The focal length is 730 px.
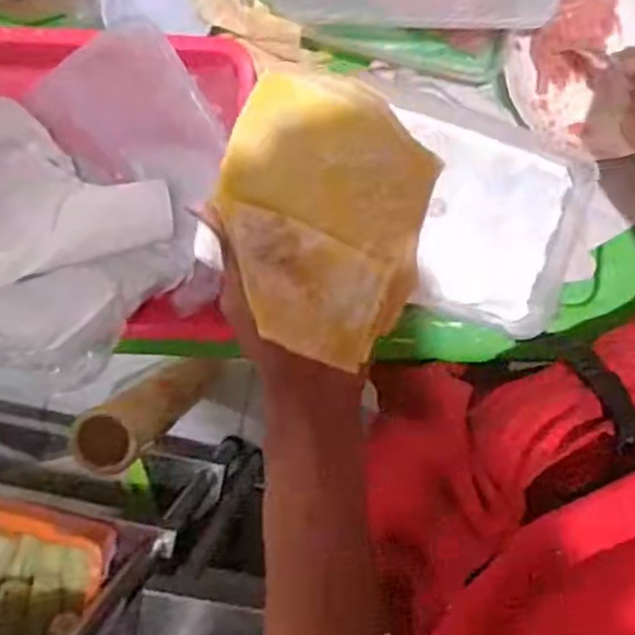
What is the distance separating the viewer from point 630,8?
577 millimetres

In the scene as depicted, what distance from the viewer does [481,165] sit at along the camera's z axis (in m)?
0.632

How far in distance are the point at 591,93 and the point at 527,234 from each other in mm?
138

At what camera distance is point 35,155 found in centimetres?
64.7

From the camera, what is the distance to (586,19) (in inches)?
22.86

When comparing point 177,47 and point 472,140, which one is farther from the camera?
point 472,140

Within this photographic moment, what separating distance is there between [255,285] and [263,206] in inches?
1.72

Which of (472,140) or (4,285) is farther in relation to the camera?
(472,140)

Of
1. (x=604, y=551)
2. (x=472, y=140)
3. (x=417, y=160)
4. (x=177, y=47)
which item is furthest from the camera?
(x=472, y=140)

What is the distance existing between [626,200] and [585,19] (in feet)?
0.531

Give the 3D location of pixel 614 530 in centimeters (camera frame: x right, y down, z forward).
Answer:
(14.3, 10.3, 33.9)

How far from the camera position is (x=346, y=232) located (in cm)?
39.8

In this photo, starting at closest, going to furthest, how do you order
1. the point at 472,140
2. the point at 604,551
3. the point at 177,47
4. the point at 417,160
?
the point at 604,551 < the point at 417,160 < the point at 177,47 < the point at 472,140

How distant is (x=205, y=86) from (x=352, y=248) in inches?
9.23

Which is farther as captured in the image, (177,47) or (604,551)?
(177,47)

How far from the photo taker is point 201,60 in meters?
0.552

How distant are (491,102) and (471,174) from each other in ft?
0.219

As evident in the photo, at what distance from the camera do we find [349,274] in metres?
0.398

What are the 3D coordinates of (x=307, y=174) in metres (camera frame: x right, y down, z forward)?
(-0.004, -0.079, 0.399)

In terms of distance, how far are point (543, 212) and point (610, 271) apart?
0.084m

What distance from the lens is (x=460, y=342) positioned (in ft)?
2.150

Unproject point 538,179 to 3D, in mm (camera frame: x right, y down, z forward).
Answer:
(200, -124, 627)

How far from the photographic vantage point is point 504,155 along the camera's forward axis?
24.69 inches
